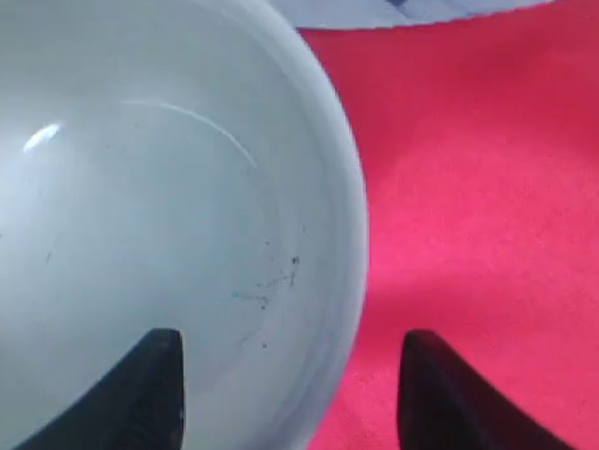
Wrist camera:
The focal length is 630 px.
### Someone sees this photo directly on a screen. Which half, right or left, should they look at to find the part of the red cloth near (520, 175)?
right

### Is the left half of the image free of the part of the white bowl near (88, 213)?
no

